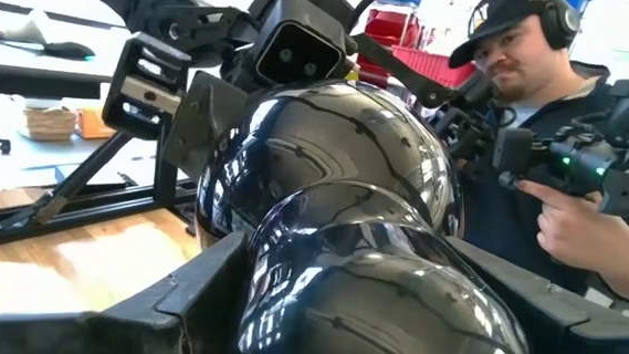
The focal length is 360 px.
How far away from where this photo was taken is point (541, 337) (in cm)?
6.1

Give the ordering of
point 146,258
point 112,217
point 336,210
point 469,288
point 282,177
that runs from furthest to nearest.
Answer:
point 112,217
point 146,258
point 282,177
point 336,210
point 469,288

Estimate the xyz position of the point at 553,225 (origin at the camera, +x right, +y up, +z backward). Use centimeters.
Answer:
(23.4, -4.7, -35.3)

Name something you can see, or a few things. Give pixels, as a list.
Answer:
- person (547, 114)

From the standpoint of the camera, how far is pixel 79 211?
2.011 ft

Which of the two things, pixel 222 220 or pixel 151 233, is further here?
pixel 151 233

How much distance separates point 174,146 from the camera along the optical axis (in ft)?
0.640

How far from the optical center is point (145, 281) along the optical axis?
513 mm

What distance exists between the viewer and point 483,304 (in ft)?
0.202

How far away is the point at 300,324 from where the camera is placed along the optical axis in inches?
2.39

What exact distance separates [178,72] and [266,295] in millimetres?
169

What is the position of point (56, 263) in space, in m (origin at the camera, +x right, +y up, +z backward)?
(-0.375, -0.126, -0.504)

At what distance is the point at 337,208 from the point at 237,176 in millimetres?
43

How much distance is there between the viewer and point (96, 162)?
0.582 meters

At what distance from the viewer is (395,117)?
0.408ft

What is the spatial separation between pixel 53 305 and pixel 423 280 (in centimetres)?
52.7

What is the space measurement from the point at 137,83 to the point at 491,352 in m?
0.196

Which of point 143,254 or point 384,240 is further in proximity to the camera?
point 143,254
